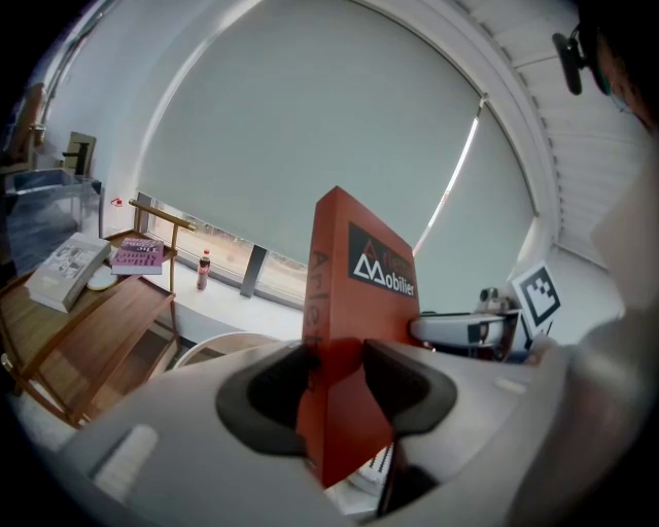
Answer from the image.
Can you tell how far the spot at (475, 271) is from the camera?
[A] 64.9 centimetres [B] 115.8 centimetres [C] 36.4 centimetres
[B]

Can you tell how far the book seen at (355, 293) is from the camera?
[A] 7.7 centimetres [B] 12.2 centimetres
[B]

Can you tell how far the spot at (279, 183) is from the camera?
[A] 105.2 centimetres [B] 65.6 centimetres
[B]

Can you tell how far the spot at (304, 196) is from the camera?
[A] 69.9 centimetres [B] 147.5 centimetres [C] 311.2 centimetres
[A]

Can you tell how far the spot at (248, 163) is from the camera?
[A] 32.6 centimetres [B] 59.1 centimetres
[B]

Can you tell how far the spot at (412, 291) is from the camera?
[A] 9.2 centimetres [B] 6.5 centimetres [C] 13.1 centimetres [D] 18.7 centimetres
[D]

